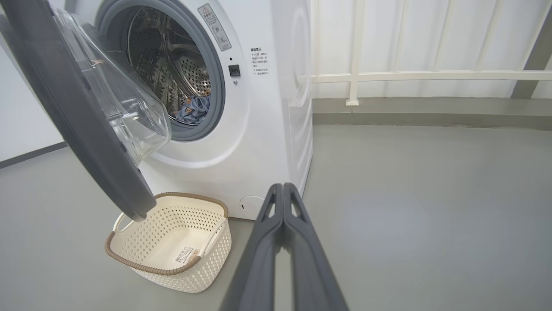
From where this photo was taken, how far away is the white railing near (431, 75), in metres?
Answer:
1.024m
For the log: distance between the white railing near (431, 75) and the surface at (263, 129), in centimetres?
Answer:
102.3cm
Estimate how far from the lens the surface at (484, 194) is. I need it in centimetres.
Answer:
63.7cm
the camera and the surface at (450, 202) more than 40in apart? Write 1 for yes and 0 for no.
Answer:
0
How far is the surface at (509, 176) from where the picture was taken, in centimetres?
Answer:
68.7cm
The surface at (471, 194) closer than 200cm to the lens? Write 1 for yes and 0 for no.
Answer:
1
